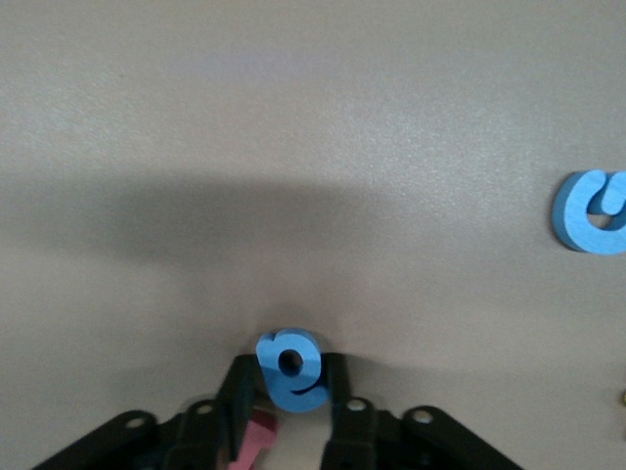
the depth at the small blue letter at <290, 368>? Around 15.2 cm.
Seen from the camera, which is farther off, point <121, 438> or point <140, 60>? Point <140, 60>.
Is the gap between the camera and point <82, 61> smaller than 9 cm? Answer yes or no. No.
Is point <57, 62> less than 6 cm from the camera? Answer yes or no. No.
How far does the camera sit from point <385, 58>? Around 13.8 cm.
